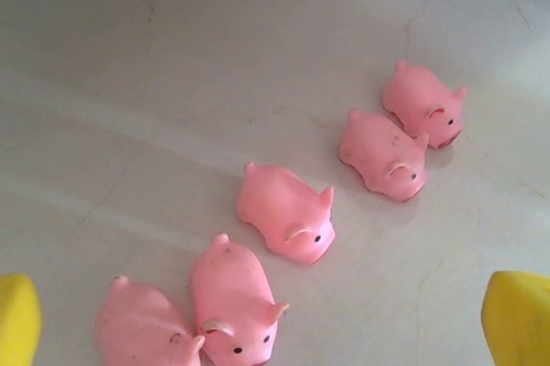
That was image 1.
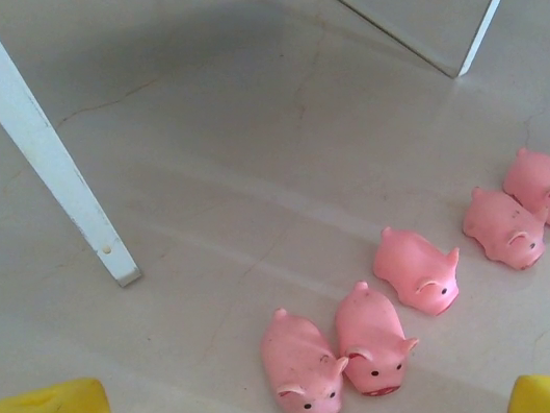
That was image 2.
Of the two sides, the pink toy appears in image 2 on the right.
